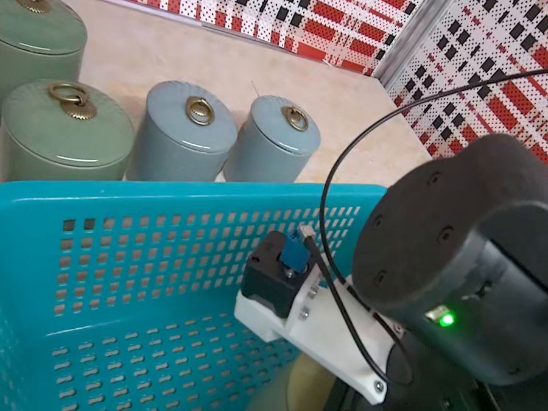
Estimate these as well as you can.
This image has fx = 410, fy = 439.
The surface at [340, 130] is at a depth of 66.8 centimetres.
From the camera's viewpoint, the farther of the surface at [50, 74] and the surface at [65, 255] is the surface at [50, 74].
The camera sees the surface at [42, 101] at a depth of 29.3 centimetres.
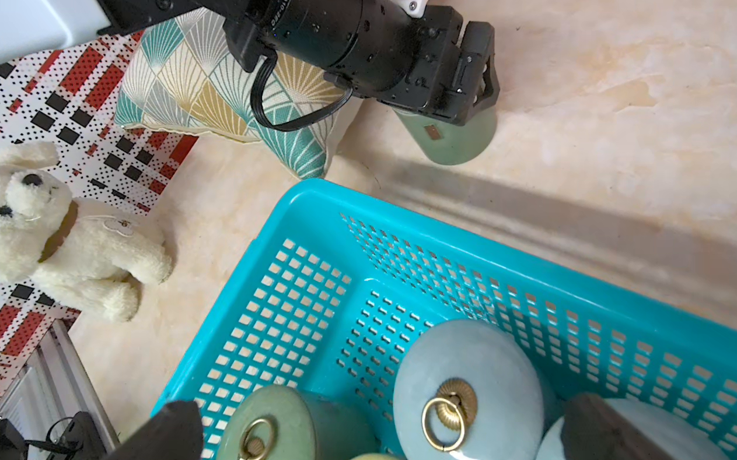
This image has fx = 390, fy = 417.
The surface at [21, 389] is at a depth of 60.7 centimetres.
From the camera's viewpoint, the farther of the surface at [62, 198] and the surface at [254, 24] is the surface at [62, 198].
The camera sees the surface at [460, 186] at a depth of 36.7 centimetres.
